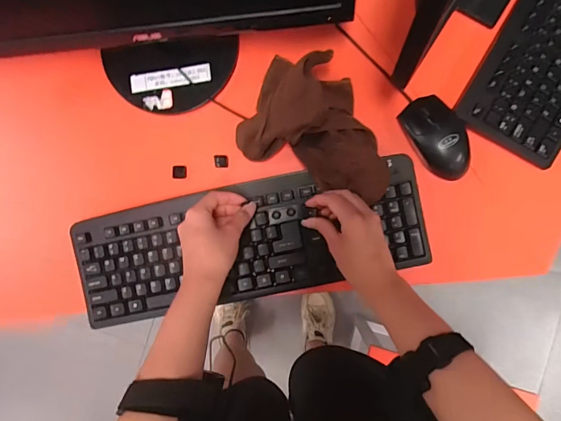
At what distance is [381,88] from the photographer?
0.526 metres

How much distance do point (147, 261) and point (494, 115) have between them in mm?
470

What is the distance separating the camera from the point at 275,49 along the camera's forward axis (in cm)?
54.6

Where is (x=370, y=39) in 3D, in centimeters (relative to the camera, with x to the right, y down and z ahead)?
(12.1, -22.8, 53.7)

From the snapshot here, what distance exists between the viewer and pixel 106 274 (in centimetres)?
51.0

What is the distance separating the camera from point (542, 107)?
0.494m

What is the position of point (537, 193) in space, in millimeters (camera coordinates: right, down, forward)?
(328, -22, 505)

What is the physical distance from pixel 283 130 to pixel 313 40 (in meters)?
0.159

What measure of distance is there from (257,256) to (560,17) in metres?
0.484

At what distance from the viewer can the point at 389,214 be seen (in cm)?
48.9

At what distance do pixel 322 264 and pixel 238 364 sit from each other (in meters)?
0.517

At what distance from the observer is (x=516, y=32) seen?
0.503 m

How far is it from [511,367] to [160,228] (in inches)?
47.84

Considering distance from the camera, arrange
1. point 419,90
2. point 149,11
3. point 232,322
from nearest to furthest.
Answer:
point 419,90
point 149,11
point 232,322

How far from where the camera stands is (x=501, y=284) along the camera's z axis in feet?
3.998

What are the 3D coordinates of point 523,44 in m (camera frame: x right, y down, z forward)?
(0.304, -0.208, 0.500)

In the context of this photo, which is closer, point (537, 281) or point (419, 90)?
point (419, 90)

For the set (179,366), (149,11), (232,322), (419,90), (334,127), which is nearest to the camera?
(179,366)

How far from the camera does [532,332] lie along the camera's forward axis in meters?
1.254

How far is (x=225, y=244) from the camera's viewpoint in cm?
40.6

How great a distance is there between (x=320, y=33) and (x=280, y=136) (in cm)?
16.8

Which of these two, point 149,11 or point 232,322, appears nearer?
point 149,11

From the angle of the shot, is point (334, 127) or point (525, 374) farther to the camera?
point (525, 374)
